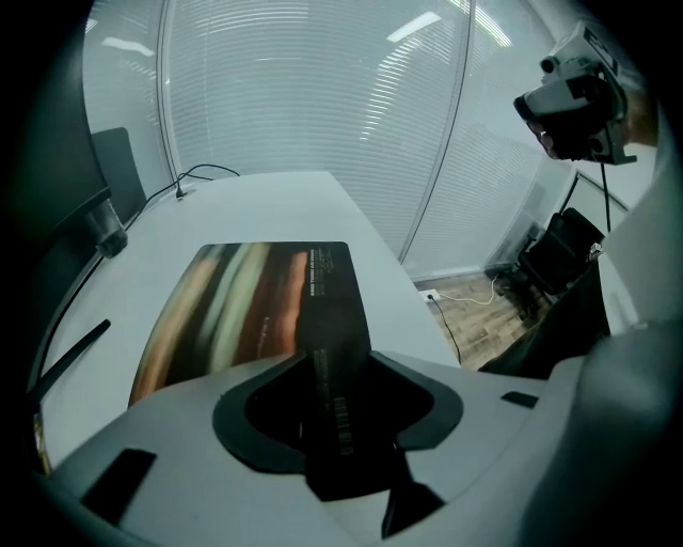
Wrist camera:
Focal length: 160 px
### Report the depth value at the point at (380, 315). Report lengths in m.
Roughly 0.137 metres.

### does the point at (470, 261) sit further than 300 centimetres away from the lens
no

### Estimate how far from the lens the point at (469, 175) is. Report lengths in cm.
The camera is 68.7 centimetres from the point at (469, 175).

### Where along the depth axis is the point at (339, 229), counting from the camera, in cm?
I'd estimate 23.4 centimetres.

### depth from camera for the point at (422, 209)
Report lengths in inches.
Estimated at 31.3 inches.

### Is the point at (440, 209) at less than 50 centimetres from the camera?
no

